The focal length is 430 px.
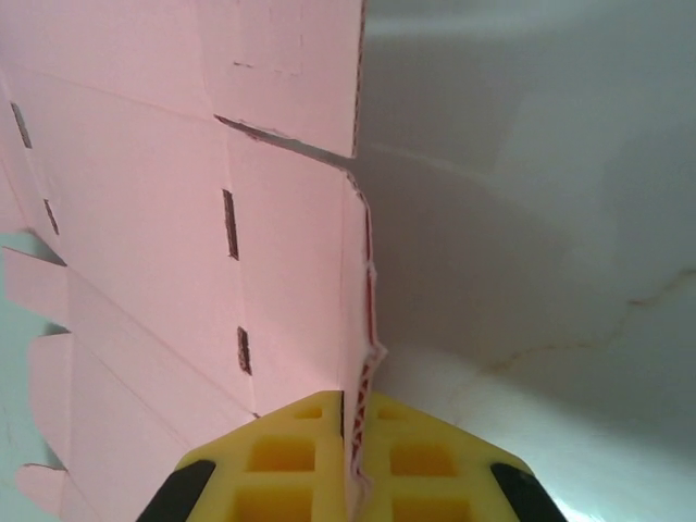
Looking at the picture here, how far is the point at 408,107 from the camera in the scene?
4.18 inches

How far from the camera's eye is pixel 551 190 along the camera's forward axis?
9.0 centimetres

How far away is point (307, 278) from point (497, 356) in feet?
0.167

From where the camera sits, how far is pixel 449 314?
107 millimetres

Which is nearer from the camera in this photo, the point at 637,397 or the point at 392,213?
the point at 637,397

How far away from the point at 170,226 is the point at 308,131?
76mm

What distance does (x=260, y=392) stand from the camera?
14.1cm

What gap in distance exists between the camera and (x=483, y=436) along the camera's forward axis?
10.5cm

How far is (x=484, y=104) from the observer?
0.313ft

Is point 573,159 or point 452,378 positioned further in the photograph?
point 452,378

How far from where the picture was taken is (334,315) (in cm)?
10.9

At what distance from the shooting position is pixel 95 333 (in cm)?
21.8

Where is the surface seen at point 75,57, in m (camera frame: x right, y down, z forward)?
(-0.102, -0.077, 0.160)

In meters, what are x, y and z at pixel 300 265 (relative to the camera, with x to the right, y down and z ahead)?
(-0.012, 0.001, 0.113)

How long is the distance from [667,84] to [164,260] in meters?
0.154

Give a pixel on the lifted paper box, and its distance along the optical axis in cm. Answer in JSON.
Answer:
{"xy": [164, 218], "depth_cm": 15.1}

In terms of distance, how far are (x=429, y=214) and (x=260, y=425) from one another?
63 millimetres

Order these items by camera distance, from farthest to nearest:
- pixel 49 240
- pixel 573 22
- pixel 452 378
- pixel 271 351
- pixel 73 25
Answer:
pixel 49 240, pixel 73 25, pixel 271 351, pixel 452 378, pixel 573 22
